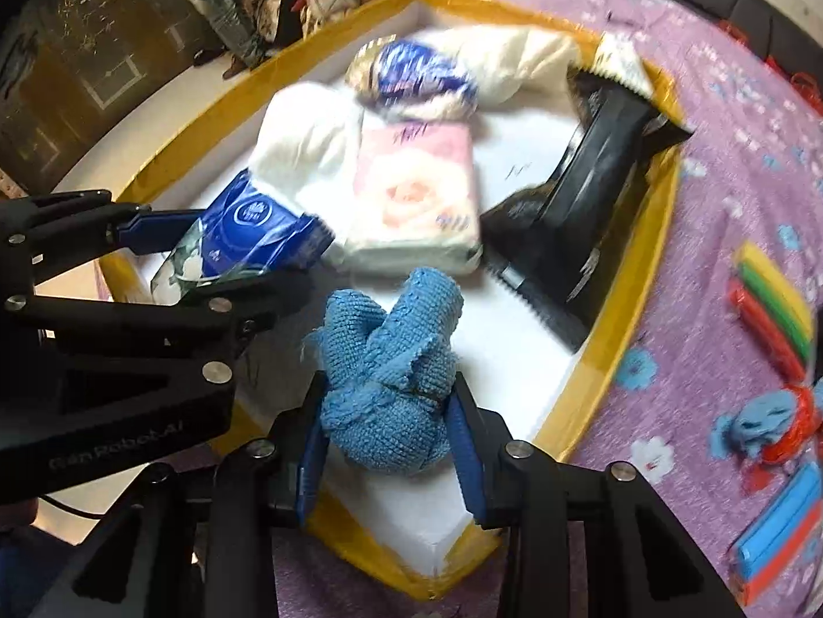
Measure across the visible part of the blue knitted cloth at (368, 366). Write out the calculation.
Actual size ≈ 4.2 cm
Edges: (316, 362), (455, 375)
Size in the image = √((455 − 316)² + (375 − 362)²) = 140 px
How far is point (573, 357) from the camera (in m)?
0.132
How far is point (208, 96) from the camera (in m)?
1.769
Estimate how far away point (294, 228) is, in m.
0.123
